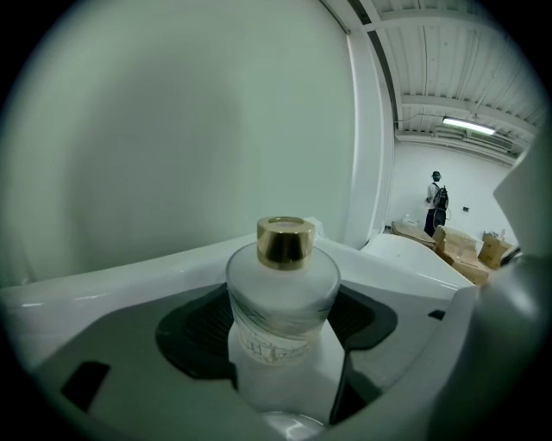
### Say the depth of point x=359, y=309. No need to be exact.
62 mm

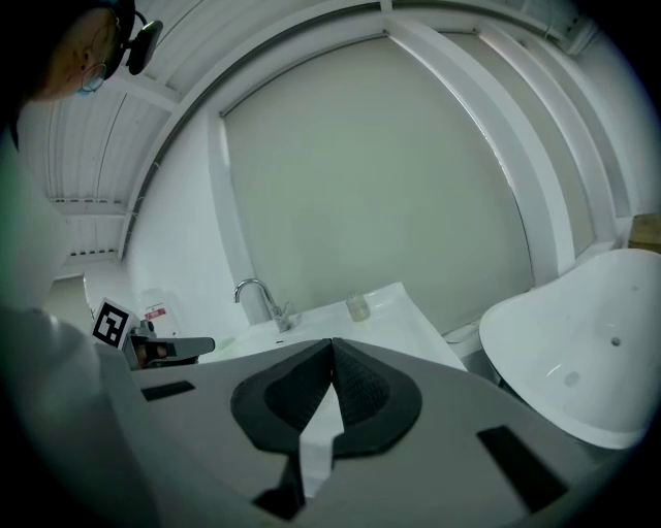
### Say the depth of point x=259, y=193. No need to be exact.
857 mm

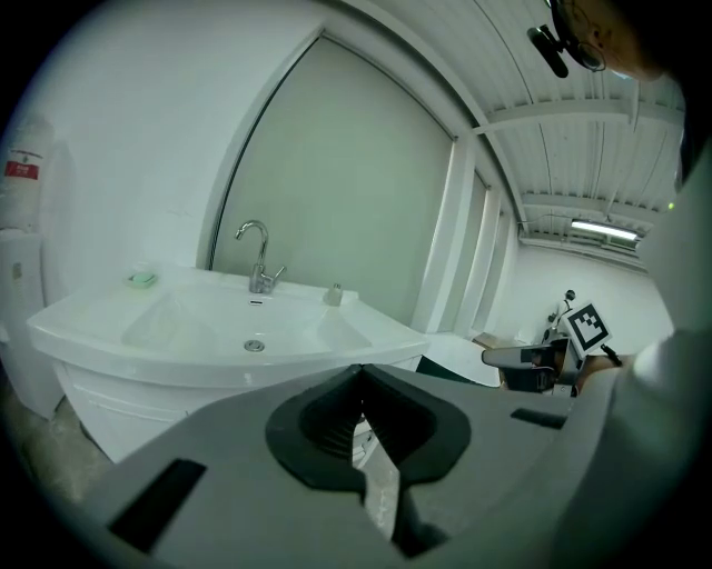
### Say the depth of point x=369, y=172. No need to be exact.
978 mm

